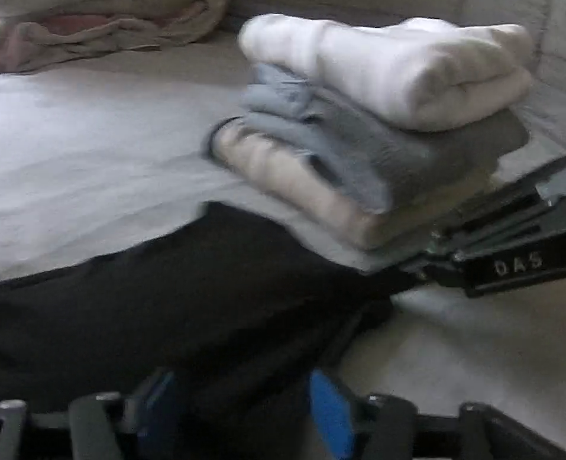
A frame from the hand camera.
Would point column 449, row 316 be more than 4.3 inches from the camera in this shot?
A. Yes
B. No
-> A. Yes
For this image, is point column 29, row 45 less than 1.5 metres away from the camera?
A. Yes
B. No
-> A. Yes
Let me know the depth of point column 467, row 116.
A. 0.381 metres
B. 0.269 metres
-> B. 0.269 metres
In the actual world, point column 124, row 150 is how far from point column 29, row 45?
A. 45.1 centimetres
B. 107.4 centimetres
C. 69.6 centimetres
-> A. 45.1 centimetres
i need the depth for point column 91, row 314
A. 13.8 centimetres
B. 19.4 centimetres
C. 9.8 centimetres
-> B. 19.4 centimetres
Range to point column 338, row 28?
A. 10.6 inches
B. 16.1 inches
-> A. 10.6 inches
